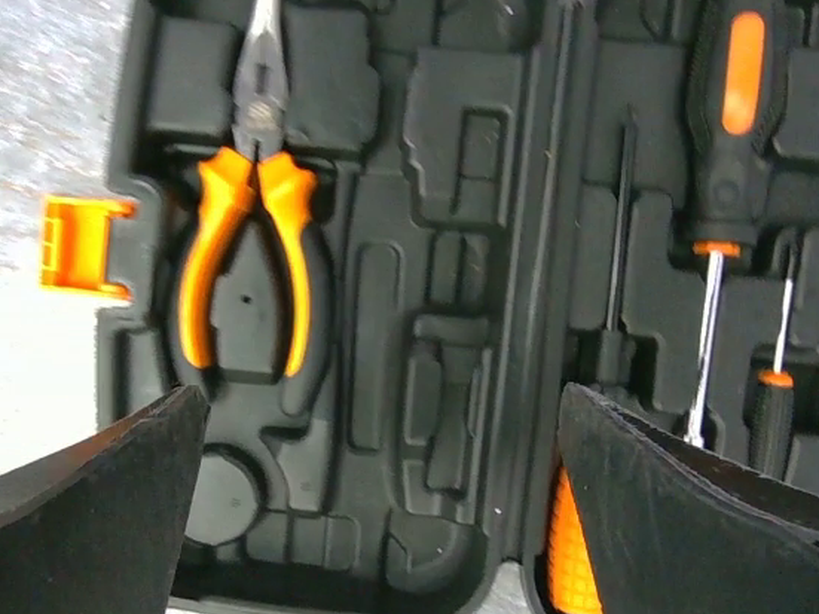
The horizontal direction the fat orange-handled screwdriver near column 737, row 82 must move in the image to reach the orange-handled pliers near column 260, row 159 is left.
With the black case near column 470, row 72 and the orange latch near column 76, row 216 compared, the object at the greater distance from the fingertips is the orange latch.
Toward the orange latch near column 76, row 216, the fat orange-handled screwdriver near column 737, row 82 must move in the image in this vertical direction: down.
